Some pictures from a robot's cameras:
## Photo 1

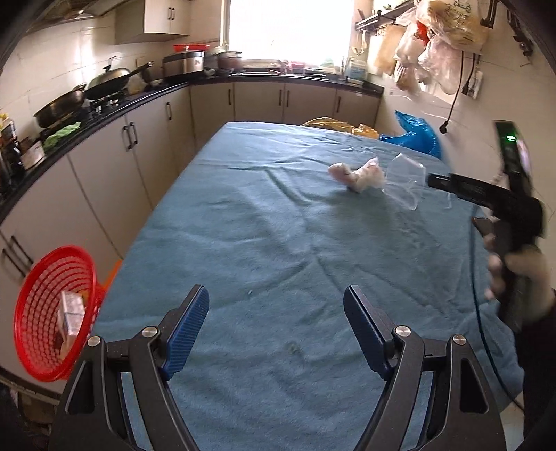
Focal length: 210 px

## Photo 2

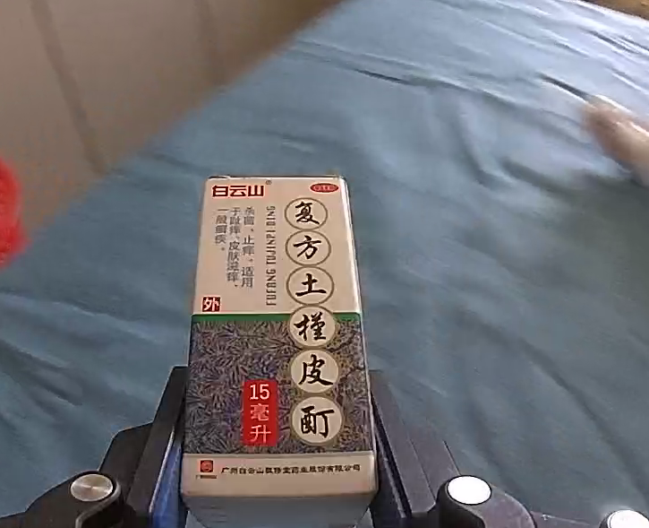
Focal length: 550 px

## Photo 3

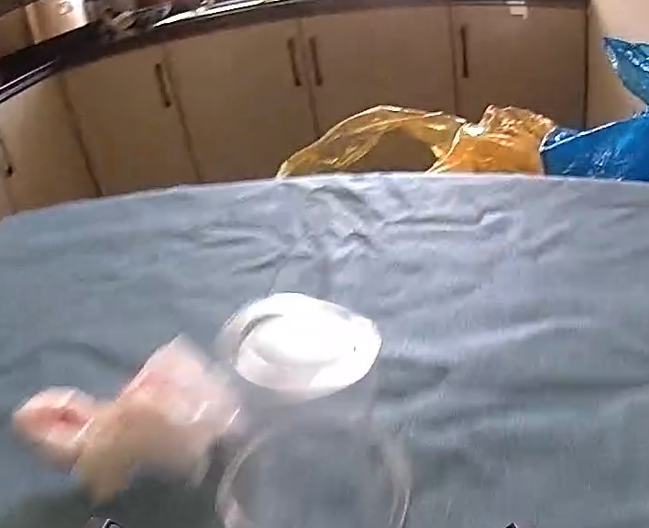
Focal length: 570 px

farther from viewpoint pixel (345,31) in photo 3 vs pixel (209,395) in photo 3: Pixel (345,31) in photo 3
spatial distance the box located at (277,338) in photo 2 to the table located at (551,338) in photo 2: 18 centimeters
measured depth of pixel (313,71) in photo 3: 139 centimeters
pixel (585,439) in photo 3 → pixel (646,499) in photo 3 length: 4 centimeters
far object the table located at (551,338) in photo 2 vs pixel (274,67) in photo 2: Pixel (274,67) in photo 2
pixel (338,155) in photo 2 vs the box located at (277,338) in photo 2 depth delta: 23 centimeters
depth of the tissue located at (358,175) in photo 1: 32 centimeters
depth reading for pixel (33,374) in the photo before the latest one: 23 centimeters
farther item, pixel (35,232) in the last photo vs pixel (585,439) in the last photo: Pixel (35,232) in the last photo
